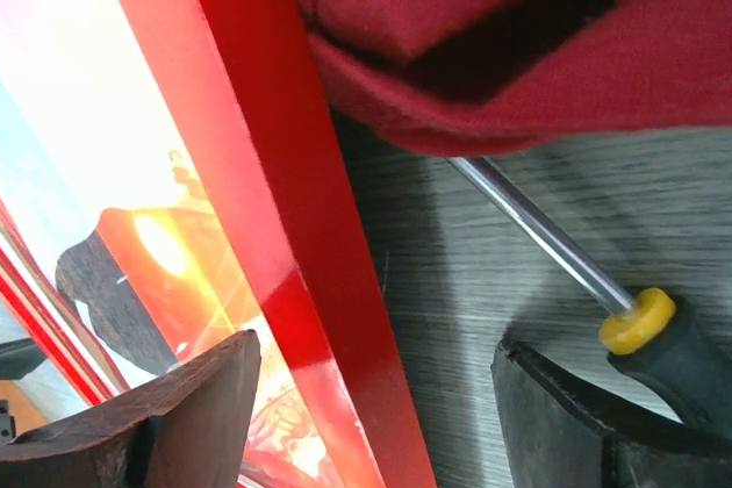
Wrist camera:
Query: How much lateral travel brings the tool tip in line with the red cloth seen at column 471, row 76, in millimeters?
Result: Close to 19 mm to the right.
Query: Is the tool tip left of the black-and-yellow screwdriver seen at column 666, row 353?
Result: yep
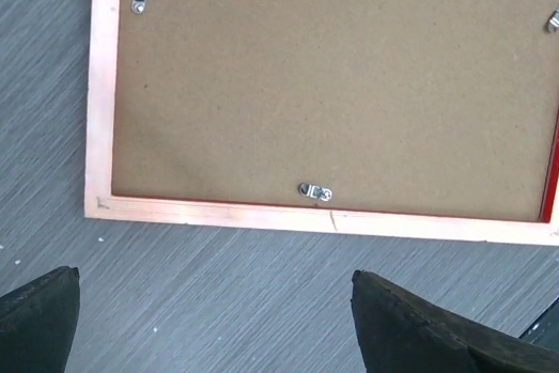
Query: How much lateral travel brings the tool tip in line with the small metal clip seen at column 557, row 18, in millimeters?
Result: Close to 234 mm to the right.
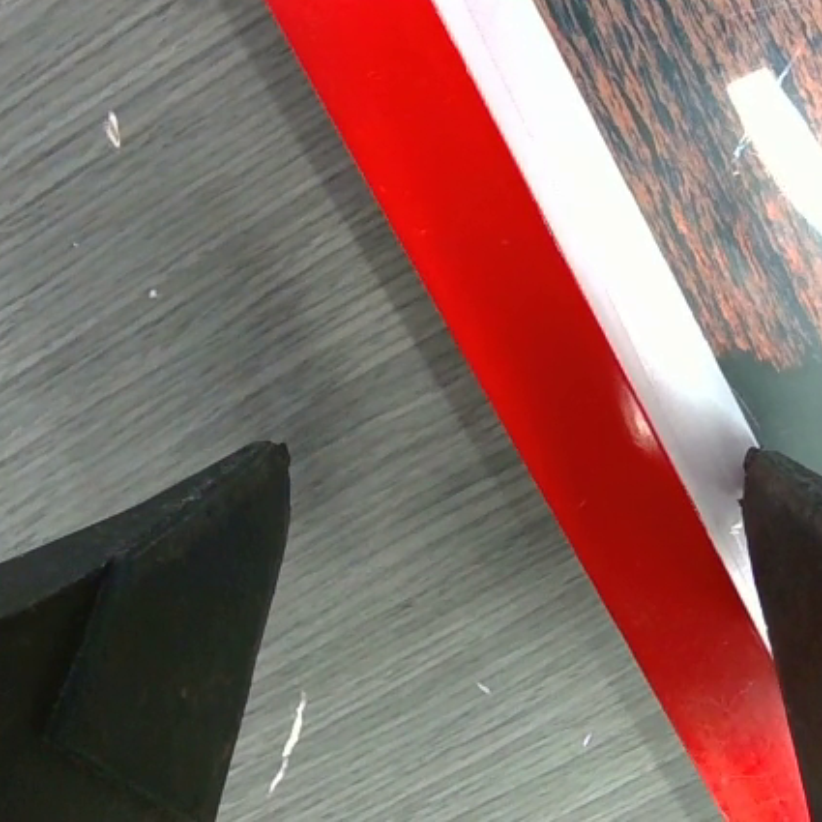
Query: How much lateral travel brings the tool tip in line with the white strip seen at column 633, row 275, in millimeters?
Result: Close to 21 mm to the right.
